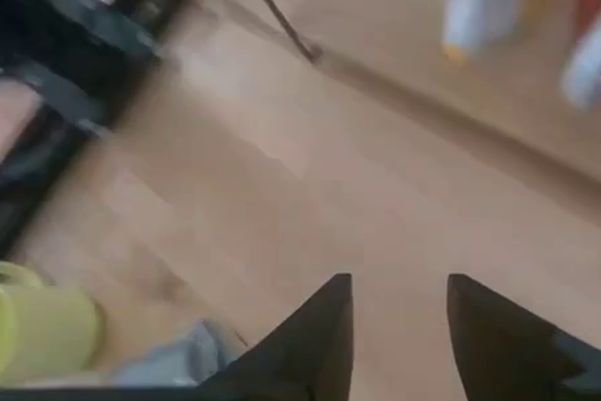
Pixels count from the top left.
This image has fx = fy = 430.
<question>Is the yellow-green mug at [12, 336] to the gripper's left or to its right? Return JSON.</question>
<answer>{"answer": "left"}</answer>
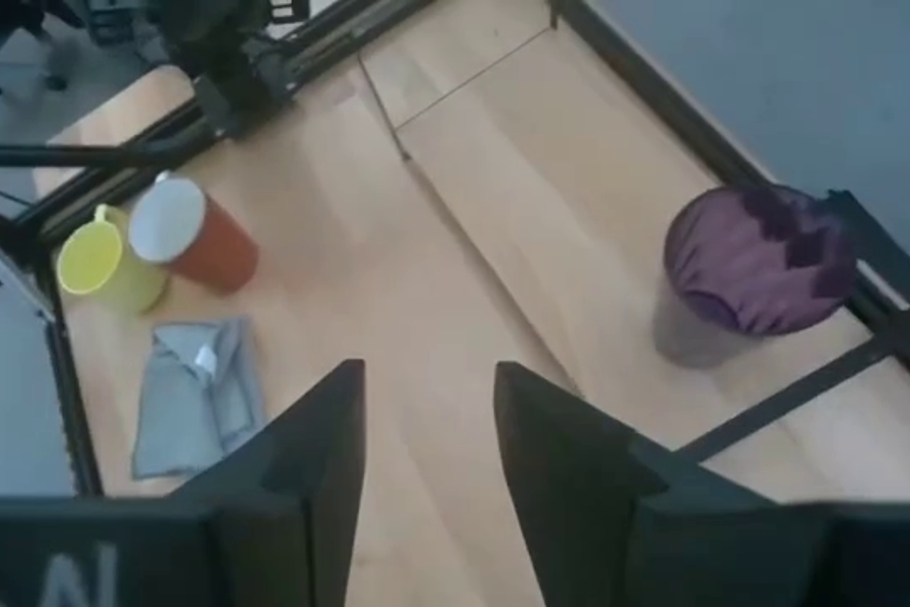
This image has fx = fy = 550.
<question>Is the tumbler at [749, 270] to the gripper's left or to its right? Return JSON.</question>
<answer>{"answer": "right"}</answer>
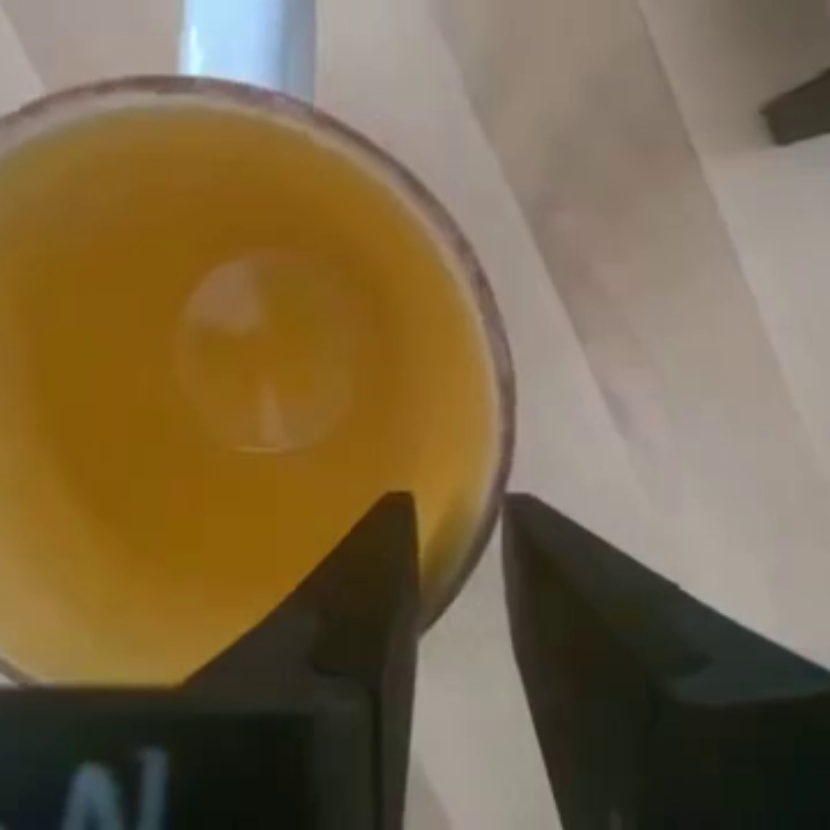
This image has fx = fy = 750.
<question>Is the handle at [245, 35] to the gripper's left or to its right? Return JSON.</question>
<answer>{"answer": "left"}</answer>
